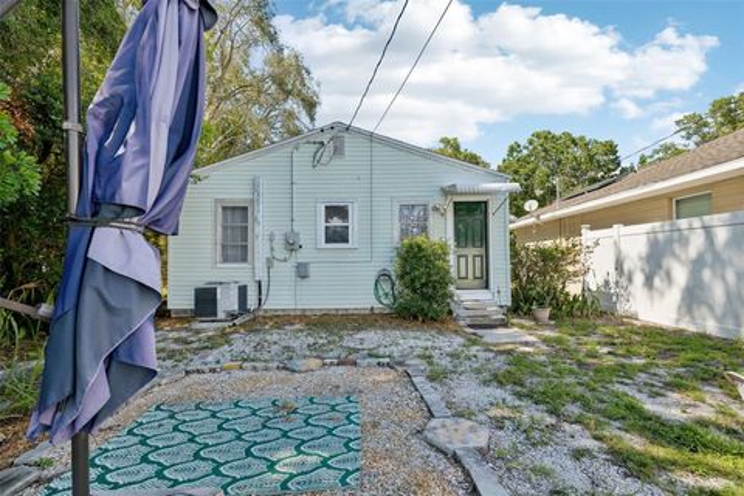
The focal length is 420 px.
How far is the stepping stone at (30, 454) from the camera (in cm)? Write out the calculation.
Opposite edges: (14, 464), (50, 444)
True size ~ 27.0 cm
Size in pixels = sqrt((50 - 14)**2 + (464 - 444)**2) = 41 px
Depth = focal length * true size / size in pixels = 420 * 27.0 / 41 = 276.6 cm
